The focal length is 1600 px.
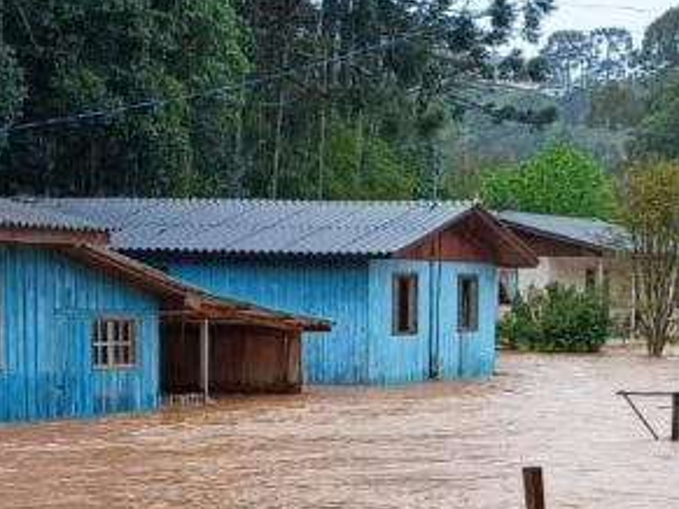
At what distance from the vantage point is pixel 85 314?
23287mm

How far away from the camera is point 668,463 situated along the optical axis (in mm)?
18676

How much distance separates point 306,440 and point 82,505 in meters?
6.07

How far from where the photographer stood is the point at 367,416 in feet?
79.4

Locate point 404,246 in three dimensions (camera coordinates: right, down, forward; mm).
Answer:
(1192, -149, 29054)

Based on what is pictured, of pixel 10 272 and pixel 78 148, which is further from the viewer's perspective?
pixel 78 148

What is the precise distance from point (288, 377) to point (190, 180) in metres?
17.4

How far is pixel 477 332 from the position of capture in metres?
33.5

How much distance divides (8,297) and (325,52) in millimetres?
35264

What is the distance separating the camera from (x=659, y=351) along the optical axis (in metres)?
41.2

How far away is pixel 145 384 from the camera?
80.3ft

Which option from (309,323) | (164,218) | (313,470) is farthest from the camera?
(164,218)

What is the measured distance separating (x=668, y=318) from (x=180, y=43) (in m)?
14.9

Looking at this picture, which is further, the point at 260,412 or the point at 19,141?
the point at 19,141

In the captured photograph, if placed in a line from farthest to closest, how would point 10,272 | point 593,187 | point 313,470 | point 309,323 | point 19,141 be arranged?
point 593,187 → point 19,141 → point 309,323 → point 10,272 → point 313,470

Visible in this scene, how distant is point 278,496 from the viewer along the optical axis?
1580 cm

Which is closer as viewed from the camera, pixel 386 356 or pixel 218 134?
pixel 386 356

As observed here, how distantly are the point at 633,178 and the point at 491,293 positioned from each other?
1043 centimetres

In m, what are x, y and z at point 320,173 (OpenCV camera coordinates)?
(-0.61, -2.70, 53.63)

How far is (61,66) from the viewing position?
38.6m

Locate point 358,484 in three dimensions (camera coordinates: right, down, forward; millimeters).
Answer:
(199, 2398, 16738)

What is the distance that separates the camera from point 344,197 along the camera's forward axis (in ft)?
181

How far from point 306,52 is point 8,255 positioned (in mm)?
34651
